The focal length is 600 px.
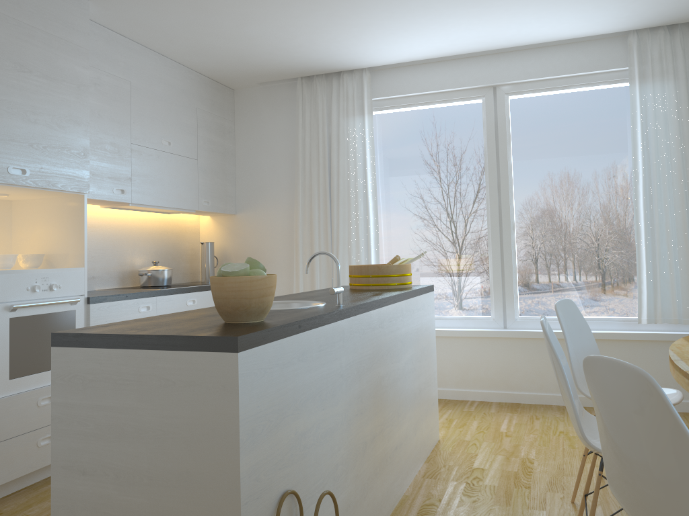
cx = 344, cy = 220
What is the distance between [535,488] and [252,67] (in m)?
3.63

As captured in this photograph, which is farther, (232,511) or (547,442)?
(547,442)

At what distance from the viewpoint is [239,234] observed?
17.7ft

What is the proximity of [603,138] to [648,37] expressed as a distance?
0.76 meters

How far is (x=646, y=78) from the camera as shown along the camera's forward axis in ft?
14.0

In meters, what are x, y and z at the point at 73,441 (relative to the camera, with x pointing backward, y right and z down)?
(-1.64, -0.75, 0.61)

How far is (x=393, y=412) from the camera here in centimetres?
275

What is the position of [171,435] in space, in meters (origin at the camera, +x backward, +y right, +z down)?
(-1.53, -0.45, 0.55)

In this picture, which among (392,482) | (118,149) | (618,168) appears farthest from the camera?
(618,168)

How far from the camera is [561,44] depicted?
4507 millimetres

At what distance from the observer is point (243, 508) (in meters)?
1.46

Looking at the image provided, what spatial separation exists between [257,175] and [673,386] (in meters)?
3.66

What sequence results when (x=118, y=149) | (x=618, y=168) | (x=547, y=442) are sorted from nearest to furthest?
(x=547, y=442), (x=118, y=149), (x=618, y=168)

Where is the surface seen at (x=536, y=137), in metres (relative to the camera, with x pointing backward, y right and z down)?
(-4.63, 1.49, -0.65)

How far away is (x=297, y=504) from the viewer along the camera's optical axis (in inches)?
68.7

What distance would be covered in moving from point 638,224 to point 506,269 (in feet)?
3.23

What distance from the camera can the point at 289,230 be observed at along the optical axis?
5.22 m

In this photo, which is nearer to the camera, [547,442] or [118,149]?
[547,442]

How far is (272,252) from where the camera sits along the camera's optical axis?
527 cm

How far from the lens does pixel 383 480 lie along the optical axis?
254cm

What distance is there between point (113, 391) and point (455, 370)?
11.4 ft

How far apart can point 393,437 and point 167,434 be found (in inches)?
56.6
